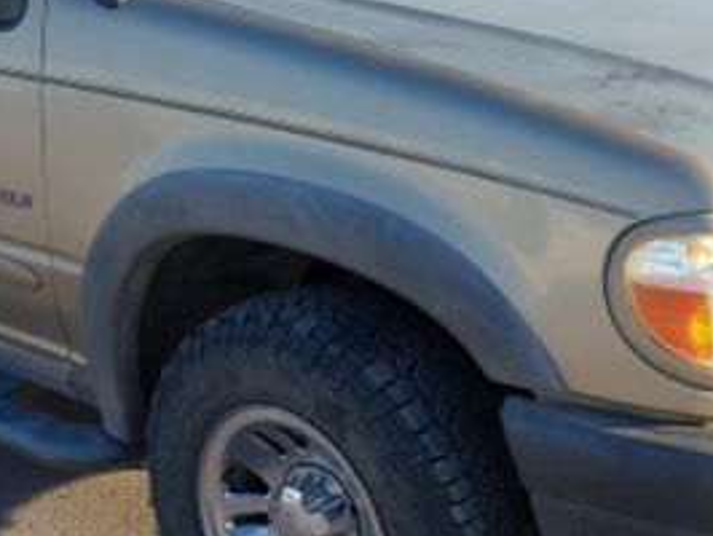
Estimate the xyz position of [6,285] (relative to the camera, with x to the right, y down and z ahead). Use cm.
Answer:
(-80, 4, 337)

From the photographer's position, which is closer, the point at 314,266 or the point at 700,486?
the point at 700,486

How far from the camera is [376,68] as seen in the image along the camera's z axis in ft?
8.51

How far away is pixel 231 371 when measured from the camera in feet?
9.25

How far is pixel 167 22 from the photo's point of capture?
9.40 ft

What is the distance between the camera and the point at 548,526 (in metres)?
2.47

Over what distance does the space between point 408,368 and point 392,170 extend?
351 mm

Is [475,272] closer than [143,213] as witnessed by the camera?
Yes

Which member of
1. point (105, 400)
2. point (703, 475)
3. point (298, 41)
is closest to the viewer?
point (703, 475)

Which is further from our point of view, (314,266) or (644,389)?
(314,266)

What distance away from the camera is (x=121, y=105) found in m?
2.93

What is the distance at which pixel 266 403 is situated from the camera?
110 inches

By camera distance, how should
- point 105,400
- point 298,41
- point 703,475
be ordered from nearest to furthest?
point 703,475, point 298,41, point 105,400

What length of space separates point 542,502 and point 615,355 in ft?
0.94

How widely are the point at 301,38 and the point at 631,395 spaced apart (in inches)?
34.7

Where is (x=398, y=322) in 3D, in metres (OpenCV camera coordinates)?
(0.07, 0.10, 2.70)

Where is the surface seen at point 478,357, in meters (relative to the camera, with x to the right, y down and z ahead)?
(0.20, 0.15, 2.48)

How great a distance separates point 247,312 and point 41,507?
4.28 feet

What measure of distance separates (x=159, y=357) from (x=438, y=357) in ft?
2.64

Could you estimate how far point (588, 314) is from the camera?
92.4 inches

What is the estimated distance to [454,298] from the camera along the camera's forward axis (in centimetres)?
246

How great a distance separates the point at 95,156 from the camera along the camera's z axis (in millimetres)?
3005

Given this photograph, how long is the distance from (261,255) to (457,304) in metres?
0.72
